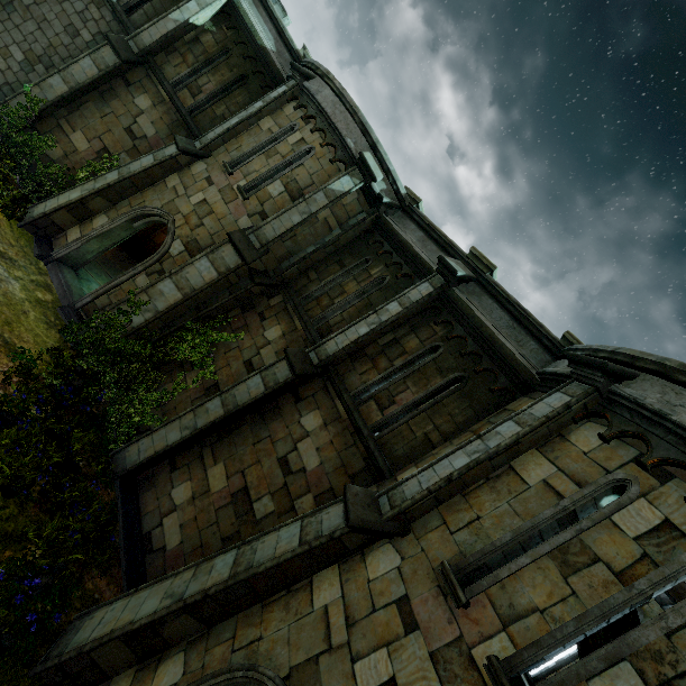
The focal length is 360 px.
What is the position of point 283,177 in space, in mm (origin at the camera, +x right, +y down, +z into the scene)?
(-1794, -4990, 10897)

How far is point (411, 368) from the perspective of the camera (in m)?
8.59

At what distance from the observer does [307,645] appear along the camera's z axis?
4.67 meters

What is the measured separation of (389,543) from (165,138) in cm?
1460

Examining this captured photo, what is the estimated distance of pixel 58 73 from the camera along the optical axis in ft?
38.8

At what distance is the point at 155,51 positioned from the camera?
40.7 ft

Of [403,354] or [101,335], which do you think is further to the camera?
[101,335]

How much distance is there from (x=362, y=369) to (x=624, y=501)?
5.73m

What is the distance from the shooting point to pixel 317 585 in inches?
211

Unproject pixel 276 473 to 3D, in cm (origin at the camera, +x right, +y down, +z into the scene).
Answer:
(-151, 297, 821)

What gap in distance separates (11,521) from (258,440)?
4.49 meters

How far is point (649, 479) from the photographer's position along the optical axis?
4271 millimetres

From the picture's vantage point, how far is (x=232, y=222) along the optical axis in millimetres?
10952

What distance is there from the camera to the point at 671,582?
3.59m

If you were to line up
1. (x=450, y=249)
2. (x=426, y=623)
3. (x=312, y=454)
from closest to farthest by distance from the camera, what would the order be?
(x=426, y=623), (x=312, y=454), (x=450, y=249)

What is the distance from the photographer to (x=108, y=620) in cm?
582

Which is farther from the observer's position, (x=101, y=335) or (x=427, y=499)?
(x=101, y=335)

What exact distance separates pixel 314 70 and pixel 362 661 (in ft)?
46.8

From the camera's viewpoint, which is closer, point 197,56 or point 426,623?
point 426,623

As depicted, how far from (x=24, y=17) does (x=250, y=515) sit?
1723cm

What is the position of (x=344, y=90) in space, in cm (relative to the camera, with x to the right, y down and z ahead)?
(4, -742, 1058)

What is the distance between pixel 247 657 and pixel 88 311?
1003 cm

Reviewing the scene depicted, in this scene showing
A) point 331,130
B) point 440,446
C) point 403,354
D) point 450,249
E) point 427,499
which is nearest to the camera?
point 427,499
